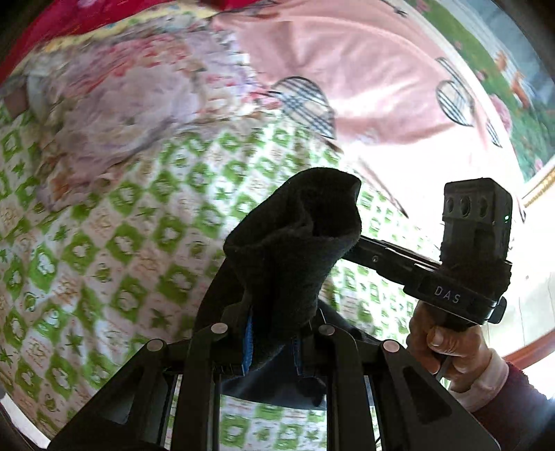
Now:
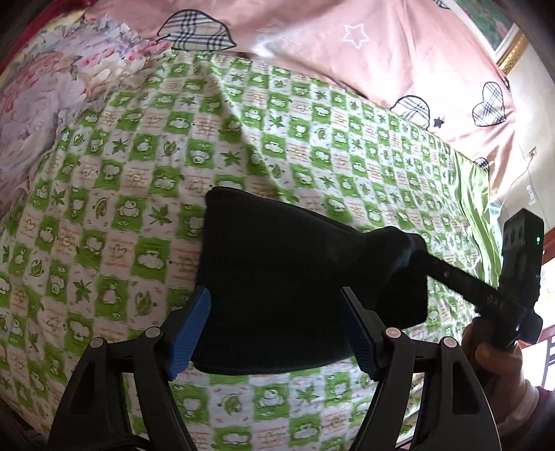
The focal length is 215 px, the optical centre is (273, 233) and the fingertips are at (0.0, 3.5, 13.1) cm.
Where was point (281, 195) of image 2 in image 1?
[335, 293]
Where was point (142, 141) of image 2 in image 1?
[244, 201]
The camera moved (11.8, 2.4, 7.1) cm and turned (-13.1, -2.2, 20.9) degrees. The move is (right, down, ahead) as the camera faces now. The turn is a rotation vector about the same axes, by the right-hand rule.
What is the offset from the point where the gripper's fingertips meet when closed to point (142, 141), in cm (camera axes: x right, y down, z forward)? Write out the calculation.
In image 1: (244, 201)
Lens distortion: too large to triangulate
Depth by eye ~ 22.9 cm
Right of the camera ~ -17.6 cm
Down from the camera ~ -12.4 cm
From the fingertips = (right, down, depth) - fingertips = (-17.6, -12.4, 22.9) - (0.0, 3.5, 13.1) = (-17.6, -15.9, 9.8) cm
Would the fingertips close on that exact spot? no
